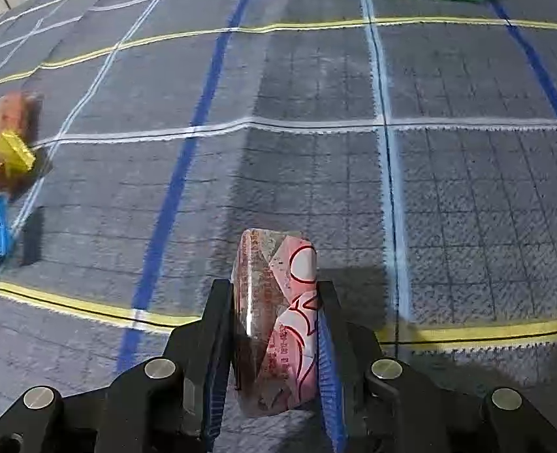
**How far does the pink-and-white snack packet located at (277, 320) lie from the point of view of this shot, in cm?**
10.2 cm.

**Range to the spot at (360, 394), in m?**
0.074 m.

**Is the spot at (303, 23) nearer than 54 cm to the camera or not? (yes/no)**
Yes.

